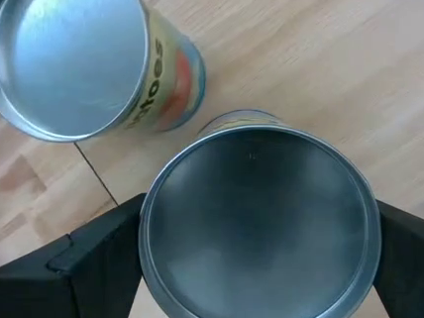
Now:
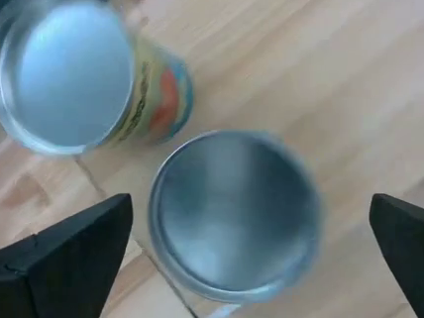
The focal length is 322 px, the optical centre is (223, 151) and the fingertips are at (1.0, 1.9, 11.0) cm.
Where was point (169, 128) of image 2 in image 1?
[180, 116]
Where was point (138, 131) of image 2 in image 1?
[147, 118]
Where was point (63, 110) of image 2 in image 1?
[64, 90]
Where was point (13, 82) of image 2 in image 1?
[8, 56]
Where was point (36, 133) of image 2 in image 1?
[32, 116]
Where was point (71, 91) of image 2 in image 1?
[75, 69]
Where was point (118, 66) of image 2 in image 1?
[131, 42]
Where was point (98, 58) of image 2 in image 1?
[107, 32]
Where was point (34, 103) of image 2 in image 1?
[31, 81]
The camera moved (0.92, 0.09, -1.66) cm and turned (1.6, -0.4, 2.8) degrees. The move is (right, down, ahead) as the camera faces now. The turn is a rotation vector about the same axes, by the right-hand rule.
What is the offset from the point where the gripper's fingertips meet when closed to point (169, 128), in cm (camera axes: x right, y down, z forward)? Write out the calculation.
Same point in image 1: (180, 116)
Lens distortion: small, but the point shifts too little to triangulate reliably
Depth by eye ~ 20.5 cm
Right of the camera = (x - centre x) * depth / focal length = (169 - 223) * 20.5 / 322 = -3.4 cm
Down from the camera = (y - centre y) * depth / focal length = (128 - 151) * 20.5 / 322 = -1.5 cm
From the fingertips = (right, down, depth) - fingertips = (-3.4, -1.5, 20.5) - (1.0, 1.9, 11.0) = (-4.4, -3.4, 9.5) cm
Would the fingertips close on that exact spot? no
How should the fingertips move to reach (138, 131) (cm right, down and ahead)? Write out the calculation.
Same point in image 1: (147, 118)
Lens distortion: small
Without the rotation = (147, 118) rotated by (-1.6, 0.4, -2.8) degrees = (148, 131)
Disparity in x = 148 - 138 = 10 px
Pixels from centre = 148 - 223 = -75 px
Depth = (focal length * move right - pixels from centre * move ahead) / disparity = (322 * 0.92 - (-75) * (-1.66)) / 10 = (296.24 - 124.5) / 10 = 171.74 / 10 = 17.2 cm
Right of the camera = (x - centre x) * depth / focal length = (138 - 223) * 17.2 / 322 = -4.5 cm
Down from the camera = (y - centre y) * depth / focal length = (131 - 151) * 17.2 / 322 = -1.1 cm
From the fingertips = (right, down, depth) - fingertips = (-4.5, -1.1, 17.2) - (1.0, 1.9, 11.0) = (-5.5, -3.0, 6.2) cm
Would the fingertips close on that exact spot? no
